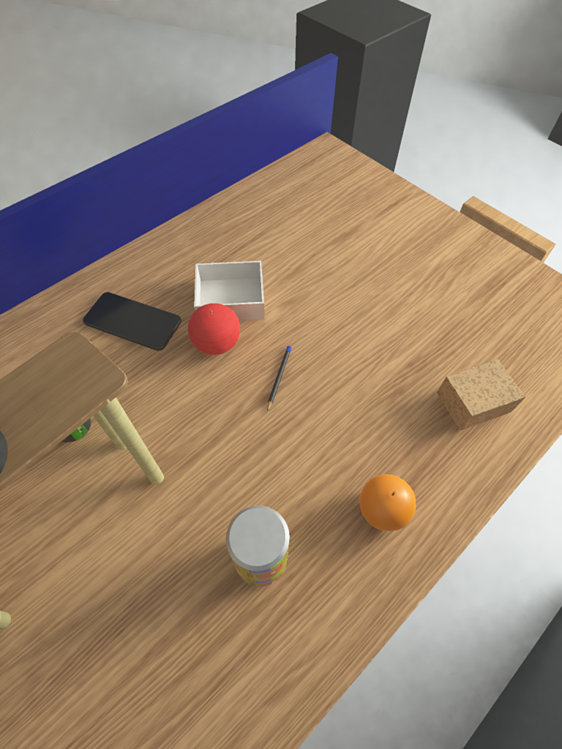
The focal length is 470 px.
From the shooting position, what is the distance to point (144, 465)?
57.6cm

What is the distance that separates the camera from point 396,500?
0.564 metres

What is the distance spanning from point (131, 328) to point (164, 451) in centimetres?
22.6

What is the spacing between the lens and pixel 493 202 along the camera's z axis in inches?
84.37

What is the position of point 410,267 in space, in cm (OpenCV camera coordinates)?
(23.5, -19.4, 85.0)

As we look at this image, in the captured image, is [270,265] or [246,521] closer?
[246,521]

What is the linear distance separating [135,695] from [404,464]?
16.76 inches

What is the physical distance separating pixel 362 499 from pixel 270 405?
195mm

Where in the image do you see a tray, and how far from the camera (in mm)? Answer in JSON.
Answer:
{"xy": [231, 287], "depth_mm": 818}

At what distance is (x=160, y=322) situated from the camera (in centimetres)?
77.1

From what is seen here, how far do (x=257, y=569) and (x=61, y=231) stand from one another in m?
0.620

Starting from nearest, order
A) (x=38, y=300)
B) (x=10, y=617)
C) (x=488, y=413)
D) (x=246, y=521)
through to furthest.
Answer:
(x=246, y=521)
(x=10, y=617)
(x=488, y=413)
(x=38, y=300)

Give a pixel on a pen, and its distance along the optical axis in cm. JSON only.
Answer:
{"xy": [279, 377], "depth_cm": 71.9}

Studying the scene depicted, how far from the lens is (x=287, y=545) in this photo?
0.484m

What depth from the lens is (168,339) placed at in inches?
29.75

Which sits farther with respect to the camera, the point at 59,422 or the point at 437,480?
the point at 437,480

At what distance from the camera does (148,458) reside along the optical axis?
57.1 cm

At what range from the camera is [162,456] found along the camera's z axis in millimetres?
658

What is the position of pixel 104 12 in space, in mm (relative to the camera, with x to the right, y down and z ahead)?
(-1172, -2400, 3114)
